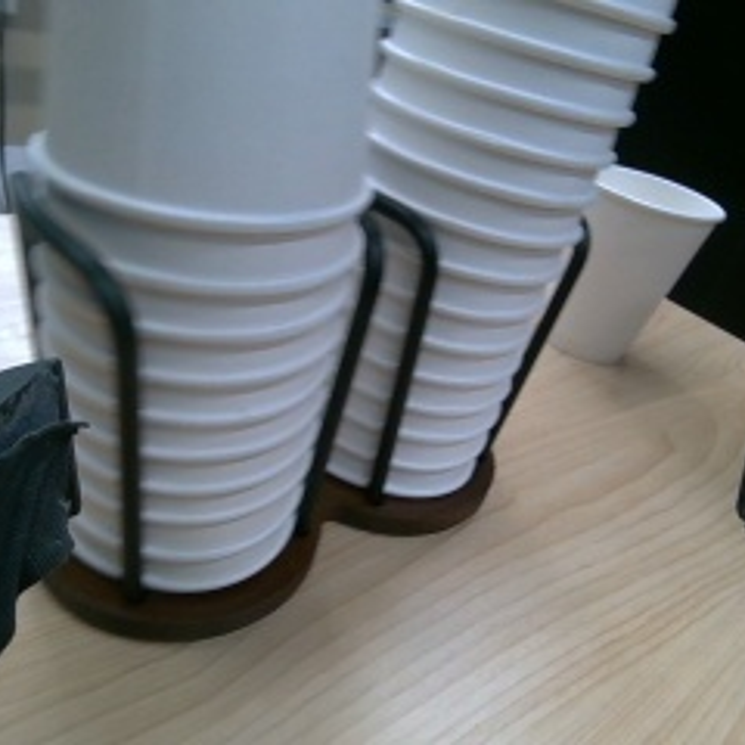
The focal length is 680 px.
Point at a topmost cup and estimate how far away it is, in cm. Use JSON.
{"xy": [209, 116], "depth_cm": 13.8}
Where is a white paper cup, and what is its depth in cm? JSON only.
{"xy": [656, 218], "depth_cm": 37.7}
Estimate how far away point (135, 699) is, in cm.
19.7
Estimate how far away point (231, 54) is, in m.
0.13
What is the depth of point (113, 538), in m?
0.20
